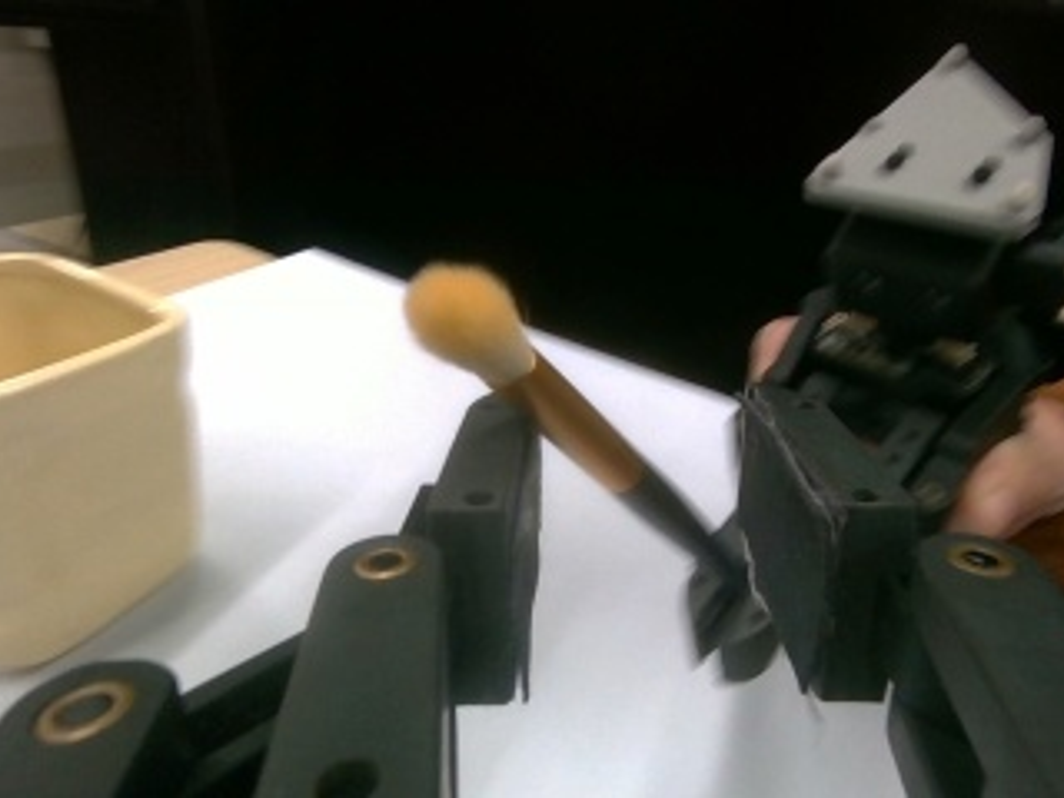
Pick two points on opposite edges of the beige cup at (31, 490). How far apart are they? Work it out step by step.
Physical size ~ 14.0 cm
Endpoints: (31, 257), (31, 663)
Apparent size = 663 - 257 = 406 px
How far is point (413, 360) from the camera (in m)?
0.48
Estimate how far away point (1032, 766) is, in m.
0.05
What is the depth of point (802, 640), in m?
0.08
